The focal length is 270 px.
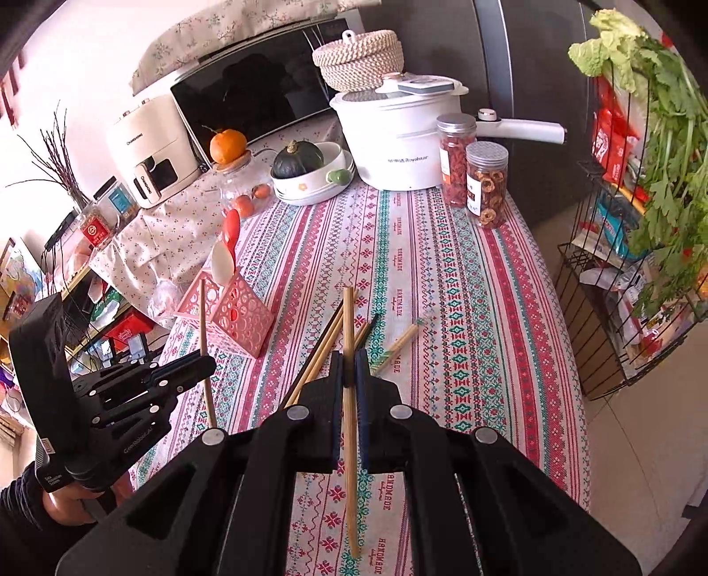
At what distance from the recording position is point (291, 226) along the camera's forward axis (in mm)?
489

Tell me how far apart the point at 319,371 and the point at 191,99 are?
633mm

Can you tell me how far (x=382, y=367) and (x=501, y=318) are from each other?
0.146 m

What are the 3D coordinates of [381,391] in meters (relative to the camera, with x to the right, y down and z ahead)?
(0.011, 0.034, 0.091)

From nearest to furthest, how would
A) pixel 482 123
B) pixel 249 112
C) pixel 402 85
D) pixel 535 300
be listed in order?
pixel 535 300 → pixel 402 85 → pixel 482 123 → pixel 249 112

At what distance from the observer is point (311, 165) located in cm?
46.5

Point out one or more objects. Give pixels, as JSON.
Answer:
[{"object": "chopstick", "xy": [350, 319]}]

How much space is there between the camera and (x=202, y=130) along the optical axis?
1.613 feet

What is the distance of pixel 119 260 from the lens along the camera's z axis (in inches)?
24.47

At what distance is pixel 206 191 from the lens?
638mm

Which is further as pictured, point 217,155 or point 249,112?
point 249,112

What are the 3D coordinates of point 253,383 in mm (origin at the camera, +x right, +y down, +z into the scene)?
(-119, 112, 312)

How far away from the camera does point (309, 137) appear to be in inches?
25.45

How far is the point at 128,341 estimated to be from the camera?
0.729 metres

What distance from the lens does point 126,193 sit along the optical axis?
57.3 cm

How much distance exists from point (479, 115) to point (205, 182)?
67.2cm

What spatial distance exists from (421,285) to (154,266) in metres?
0.771

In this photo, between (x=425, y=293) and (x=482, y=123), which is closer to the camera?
(x=425, y=293)
